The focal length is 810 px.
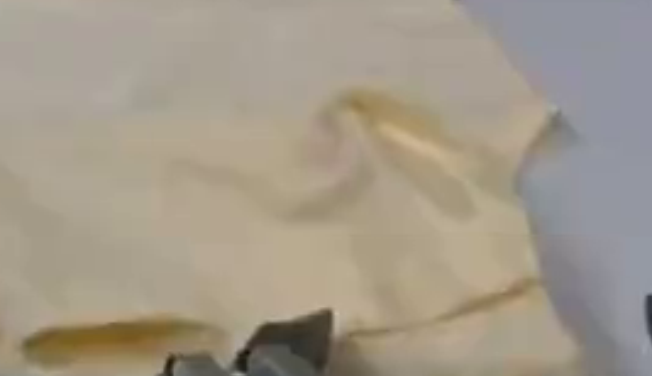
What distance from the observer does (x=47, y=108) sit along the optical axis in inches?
13.90

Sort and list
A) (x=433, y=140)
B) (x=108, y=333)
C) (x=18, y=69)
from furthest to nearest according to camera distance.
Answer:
(x=18, y=69) → (x=433, y=140) → (x=108, y=333)

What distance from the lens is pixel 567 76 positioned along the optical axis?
405 mm

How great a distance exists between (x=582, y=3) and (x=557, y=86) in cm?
12.7

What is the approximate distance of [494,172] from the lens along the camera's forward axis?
1.053ft

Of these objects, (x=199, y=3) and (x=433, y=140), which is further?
(x=199, y=3)

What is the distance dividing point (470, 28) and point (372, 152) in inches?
6.01

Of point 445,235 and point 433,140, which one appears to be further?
point 433,140

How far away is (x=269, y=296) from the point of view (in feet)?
0.857

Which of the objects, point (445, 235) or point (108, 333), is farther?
point (445, 235)

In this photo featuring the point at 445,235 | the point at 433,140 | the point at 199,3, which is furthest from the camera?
the point at 199,3

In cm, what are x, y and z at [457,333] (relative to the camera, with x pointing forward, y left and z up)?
(25.0, -4.2, -4.5)

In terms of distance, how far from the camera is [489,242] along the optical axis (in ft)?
0.940

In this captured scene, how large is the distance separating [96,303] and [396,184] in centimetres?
11.6

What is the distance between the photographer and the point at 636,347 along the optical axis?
245mm

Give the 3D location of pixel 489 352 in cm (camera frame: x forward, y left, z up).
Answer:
(24.3, -5.0, -5.0)

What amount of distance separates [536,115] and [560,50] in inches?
3.36

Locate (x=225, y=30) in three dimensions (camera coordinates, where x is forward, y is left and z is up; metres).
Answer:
(0.421, 0.048, 0.080)

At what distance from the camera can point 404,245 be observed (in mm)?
285

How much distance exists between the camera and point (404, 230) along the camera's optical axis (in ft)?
0.957

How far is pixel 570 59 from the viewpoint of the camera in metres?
0.423

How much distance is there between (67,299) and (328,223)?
0.286 ft

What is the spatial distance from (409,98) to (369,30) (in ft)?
0.275
